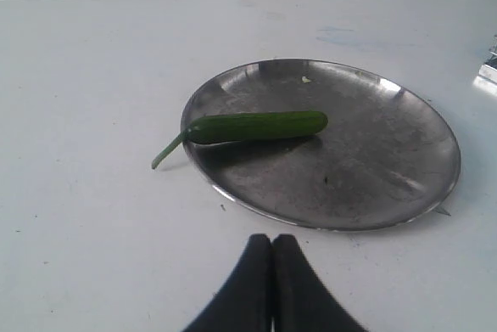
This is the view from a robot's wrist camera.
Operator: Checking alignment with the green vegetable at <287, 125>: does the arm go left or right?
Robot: Right.
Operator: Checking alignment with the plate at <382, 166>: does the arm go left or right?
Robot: Right.
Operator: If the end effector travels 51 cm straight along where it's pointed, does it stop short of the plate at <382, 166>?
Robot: No.
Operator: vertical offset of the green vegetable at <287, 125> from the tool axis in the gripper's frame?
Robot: Down by 3.1 cm.
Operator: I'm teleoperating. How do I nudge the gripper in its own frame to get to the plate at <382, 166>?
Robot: Right by 9.6 cm; down by 6.2 cm; forward by 22.7 cm.
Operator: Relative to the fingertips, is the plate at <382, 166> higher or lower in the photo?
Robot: Higher.
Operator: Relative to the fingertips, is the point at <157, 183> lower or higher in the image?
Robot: Higher.
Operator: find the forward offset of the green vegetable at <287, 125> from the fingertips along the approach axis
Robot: 24.2 cm.
